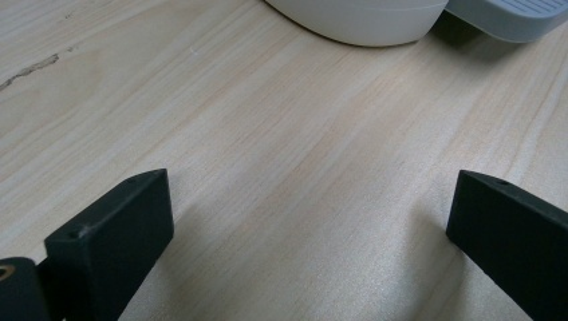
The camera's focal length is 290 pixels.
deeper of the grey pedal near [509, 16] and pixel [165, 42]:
Pixel [165, 42].
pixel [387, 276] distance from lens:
4 inches.
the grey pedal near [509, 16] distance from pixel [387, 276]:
4 inches.
